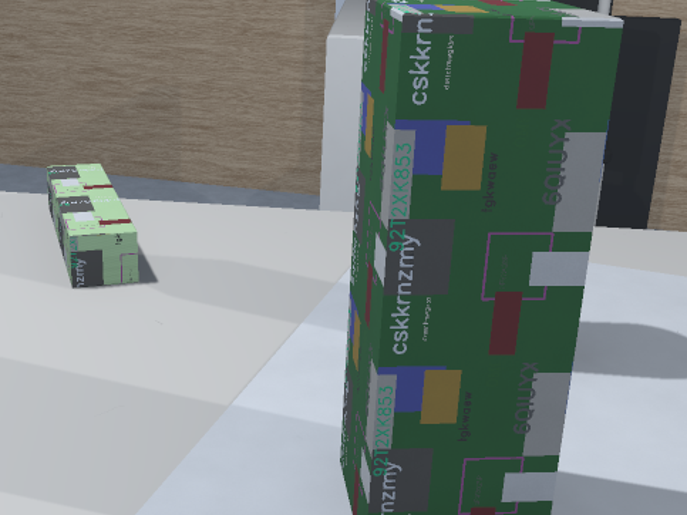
Determine whether the spot at [613, 171] is located at a distance greater than 70 inches from the camera. True or false?
true
Depth to the box at pixel [468, 268], please. A rough figure will do.
~13 inches
Work out how far the spot at [457, 404] is from the camera's viewpoint. A rough figure will do.
~14 inches
Find the distance between the spot at [579, 268] and the camera. A rough figure will do.
~13 inches
